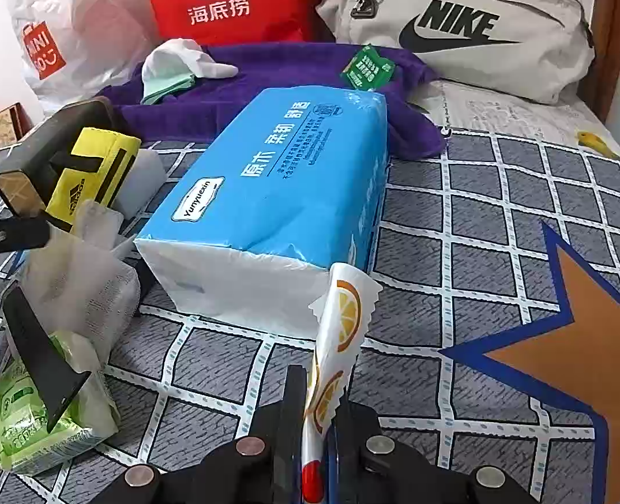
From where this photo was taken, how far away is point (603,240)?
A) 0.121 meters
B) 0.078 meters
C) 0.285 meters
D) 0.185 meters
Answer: D)
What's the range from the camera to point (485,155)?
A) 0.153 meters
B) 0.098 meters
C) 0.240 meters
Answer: C)
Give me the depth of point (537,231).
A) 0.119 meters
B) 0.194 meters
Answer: B)
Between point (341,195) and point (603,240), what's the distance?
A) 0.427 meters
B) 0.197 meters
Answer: B)
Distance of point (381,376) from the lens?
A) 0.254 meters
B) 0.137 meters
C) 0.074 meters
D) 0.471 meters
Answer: B)
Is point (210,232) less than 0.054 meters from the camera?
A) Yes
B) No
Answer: B)
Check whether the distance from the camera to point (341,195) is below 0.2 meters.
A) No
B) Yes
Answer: B)
